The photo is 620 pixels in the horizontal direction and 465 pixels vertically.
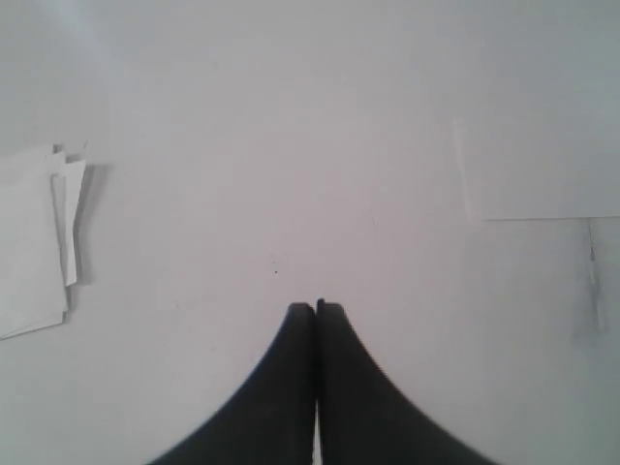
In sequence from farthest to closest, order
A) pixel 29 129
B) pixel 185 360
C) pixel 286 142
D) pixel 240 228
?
pixel 29 129
pixel 286 142
pixel 240 228
pixel 185 360

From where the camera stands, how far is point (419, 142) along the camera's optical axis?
1.387ft

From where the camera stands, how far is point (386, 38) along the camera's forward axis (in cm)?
49.6

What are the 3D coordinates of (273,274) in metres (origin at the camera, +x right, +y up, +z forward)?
(-0.028, -0.050, 0.377)

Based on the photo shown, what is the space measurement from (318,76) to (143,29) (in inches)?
8.75

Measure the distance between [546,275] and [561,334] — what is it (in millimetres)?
43

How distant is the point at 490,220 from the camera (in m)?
0.377

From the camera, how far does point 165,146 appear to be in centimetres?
45.8

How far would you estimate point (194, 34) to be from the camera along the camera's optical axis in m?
0.536

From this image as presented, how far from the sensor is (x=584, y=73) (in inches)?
17.23

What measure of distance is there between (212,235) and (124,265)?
76 millimetres

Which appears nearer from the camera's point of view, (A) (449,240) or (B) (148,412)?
(B) (148,412)

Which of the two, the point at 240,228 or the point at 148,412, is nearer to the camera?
the point at 148,412

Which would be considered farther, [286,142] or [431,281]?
[286,142]

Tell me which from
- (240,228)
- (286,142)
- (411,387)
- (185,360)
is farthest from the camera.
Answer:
(286,142)

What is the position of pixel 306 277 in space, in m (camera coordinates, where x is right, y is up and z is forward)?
(-0.002, -0.052, 0.373)

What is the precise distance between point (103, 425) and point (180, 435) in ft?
0.190

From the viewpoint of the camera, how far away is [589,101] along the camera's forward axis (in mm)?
421

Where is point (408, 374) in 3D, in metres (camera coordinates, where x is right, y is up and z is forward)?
(0.068, -0.112, 0.329)

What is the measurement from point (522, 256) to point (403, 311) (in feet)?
0.326

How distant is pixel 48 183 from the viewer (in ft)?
1.473

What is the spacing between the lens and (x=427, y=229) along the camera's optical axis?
14.97 inches

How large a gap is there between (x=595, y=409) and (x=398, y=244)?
165 mm
